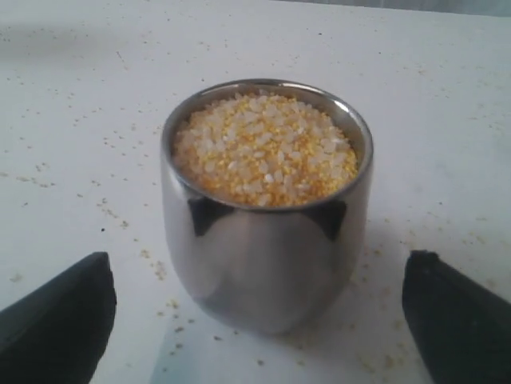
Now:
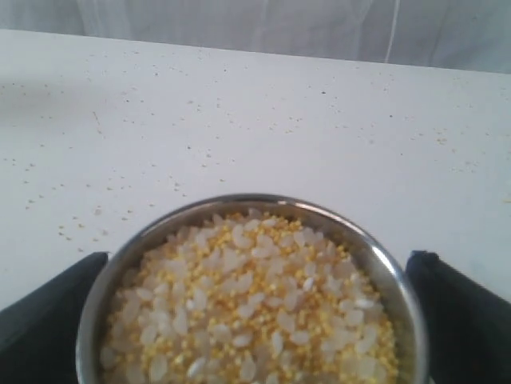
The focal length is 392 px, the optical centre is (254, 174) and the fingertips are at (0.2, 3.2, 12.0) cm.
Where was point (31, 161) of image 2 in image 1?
[71, 91]
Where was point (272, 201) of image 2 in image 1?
[276, 84]
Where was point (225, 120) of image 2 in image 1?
[233, 57]
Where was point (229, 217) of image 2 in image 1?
[246, 95]
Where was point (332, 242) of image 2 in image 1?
[317, 110]
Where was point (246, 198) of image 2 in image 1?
[257, 82]
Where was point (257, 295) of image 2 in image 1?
[268, 134]
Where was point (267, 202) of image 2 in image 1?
[272, 85]
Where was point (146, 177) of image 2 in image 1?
[169, 102]
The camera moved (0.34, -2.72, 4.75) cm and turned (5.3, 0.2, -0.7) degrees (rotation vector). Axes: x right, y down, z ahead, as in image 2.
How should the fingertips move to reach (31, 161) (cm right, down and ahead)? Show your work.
In image 1: (71, 91)
Lens distortion: small
Without the rotation = (71, 91) rotated by (-5.3, -0.2, 0.7) degrees = (73, 126)
Disparity in x = 73 - 31 = 42 px
Pixels from centre = 73 - 254 = -181 px
Depth = (focal length * move right - pixels from centre * move ahead) / disparity = (392 * 0.34 - (-181) * 4.75) / 42 = (133.28 - (-859.75)) / 42 = 993.03 / 42 = 23.6 cm
Right of the camera = (x - centre x) * depth / focal length = (31 - 254) * 23.6 / 392 = -13.4 cm
Down from the camera = (y - centre y) * depth / focal length = (161 - 174) * 23.6 / 392 = -0.8 cm
From the fingertips = (right, down, depth) - fingertips = (-13.4, -0.8, 23.6) - (0.2, 3.2, 12.0) = (-13.6, -4.0, 11.6) cm
Would the fingertips close on that exact spot? no
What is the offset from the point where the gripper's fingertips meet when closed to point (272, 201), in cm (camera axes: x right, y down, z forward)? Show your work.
In image 1: (276, 84)
Lens distortion: small
Without the rotation = (276, 84) rotated by (-5.3, -0.2, 0.7) degrees = (275, 122)
Disparity in y = 122 - 201 = -79 px
Pixels from centre = 122 - 174 = -52 px
Depth = (focal length * move down - pixels from centre * move ahead) / disparity = (392 * (-2.72) - (-52) * 4.75) / (-79) = (-1066.24 - (-247)) / (-79) = -819.24 / (-79) = 10.4 cm
Right of the camera = (x - centre x) * depth / focal length = (272 - 254) * 10.4 / 392 = 0.5 cm
Down from the camera = (y - centre y) * depth / focal length = (201 - 174) * 10.4 / 392 = 0.7 cm
From the fingertips = (right, down, depth) - fingertips = (0.5, 0.7, 10.4) - (0.2, 3.2, 12.0) = (0.3, -2.5, -1.6) cm
Would the fingertips close on that exact spot? no
